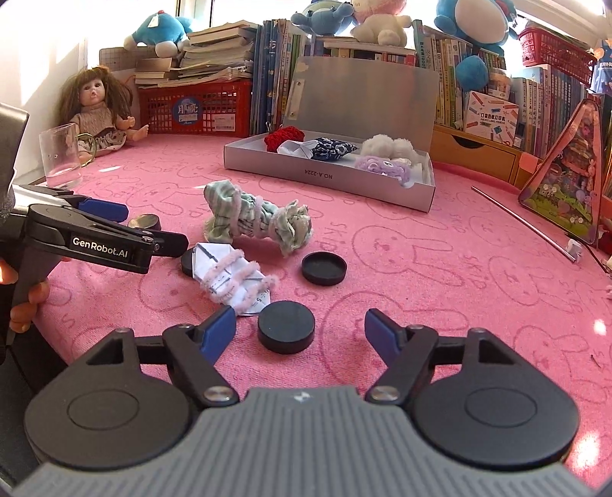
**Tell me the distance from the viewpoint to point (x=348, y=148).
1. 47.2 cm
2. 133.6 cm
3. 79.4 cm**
1. 47.2 cm

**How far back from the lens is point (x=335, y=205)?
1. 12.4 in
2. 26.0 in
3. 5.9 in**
1. 12.4 in

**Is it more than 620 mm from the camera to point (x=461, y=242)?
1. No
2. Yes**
1. No

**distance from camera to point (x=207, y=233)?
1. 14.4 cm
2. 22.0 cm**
2. 22.0 cm

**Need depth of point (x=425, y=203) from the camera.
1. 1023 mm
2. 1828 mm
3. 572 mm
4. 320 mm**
4. 320 mm

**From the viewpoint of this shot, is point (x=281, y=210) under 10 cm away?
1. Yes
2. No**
2. No

